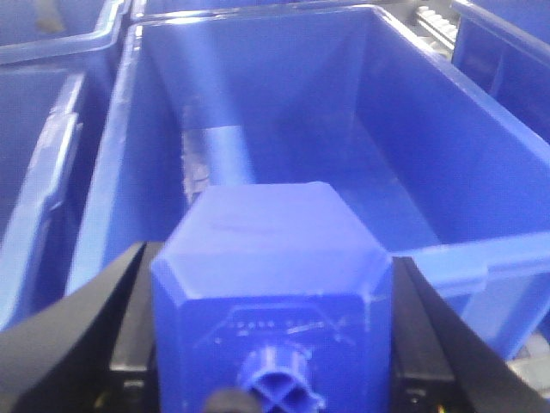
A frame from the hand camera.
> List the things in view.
A blue faceted object, dark gripper parts and several blue bins.
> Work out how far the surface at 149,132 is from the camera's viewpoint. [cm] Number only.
47.3
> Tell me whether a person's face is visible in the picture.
No, there isn't one.
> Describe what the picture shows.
A blue faceted object sits in front of the camera between dark gripper parts, with an open blue bin behind it and more blue bins around.
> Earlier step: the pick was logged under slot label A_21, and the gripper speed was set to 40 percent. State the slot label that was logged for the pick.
The slot label logged for the pick was A_21.
